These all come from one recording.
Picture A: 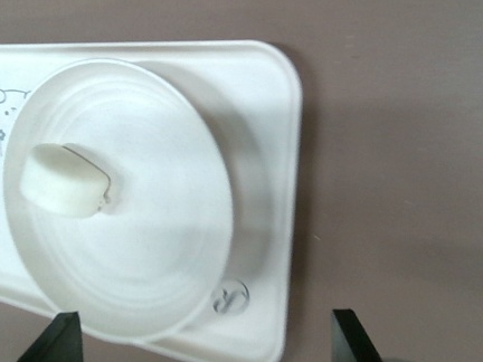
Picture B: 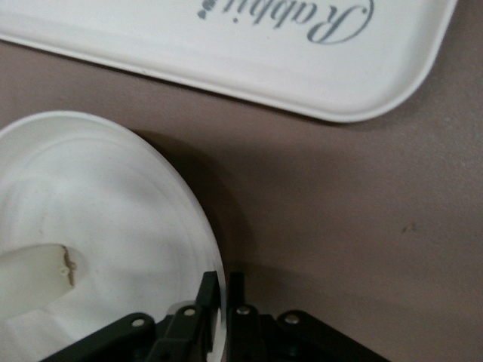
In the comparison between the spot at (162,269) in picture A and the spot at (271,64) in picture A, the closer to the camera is the spot at (271,64) in picture A.
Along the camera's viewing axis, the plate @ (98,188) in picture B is 18.0 cm out.
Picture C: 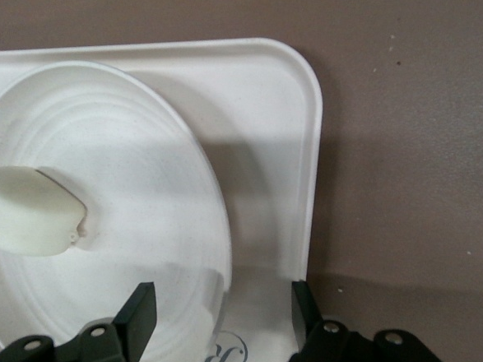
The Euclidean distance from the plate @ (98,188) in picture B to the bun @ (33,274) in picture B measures 7.0 cm.
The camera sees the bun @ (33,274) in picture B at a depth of 18.4 cm.
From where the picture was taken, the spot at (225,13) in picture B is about 15.0 cm away.
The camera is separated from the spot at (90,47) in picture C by 19.1 cm.
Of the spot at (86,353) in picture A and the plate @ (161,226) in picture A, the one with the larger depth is the spot at (86,353) in picture A.
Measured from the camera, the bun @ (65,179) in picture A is 30.7 cm away.
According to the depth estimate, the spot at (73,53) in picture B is 17.8 cm from the camera.
